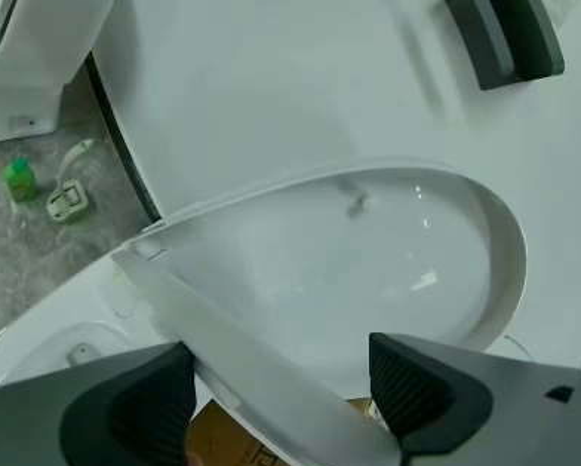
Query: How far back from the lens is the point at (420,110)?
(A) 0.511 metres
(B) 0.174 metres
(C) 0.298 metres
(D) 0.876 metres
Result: C
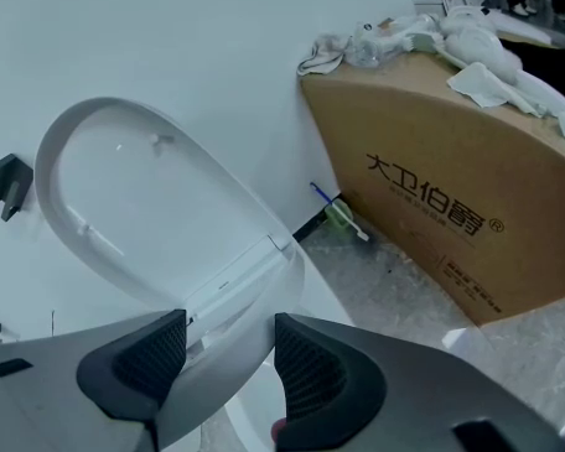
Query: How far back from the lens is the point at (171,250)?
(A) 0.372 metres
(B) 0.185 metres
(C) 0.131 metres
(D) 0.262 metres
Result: A
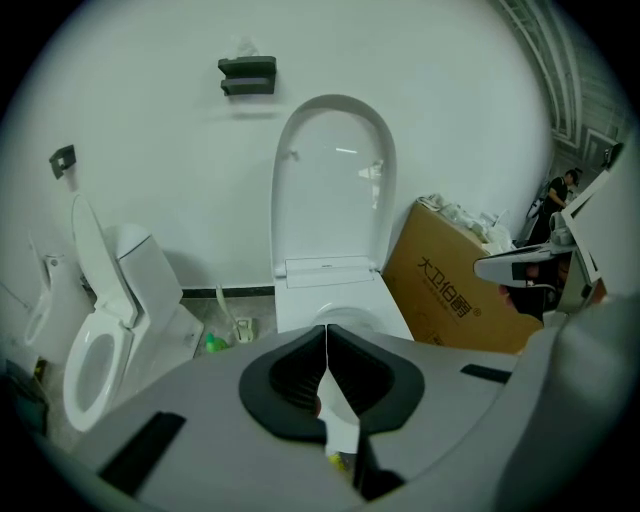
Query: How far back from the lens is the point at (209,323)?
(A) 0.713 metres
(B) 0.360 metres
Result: A
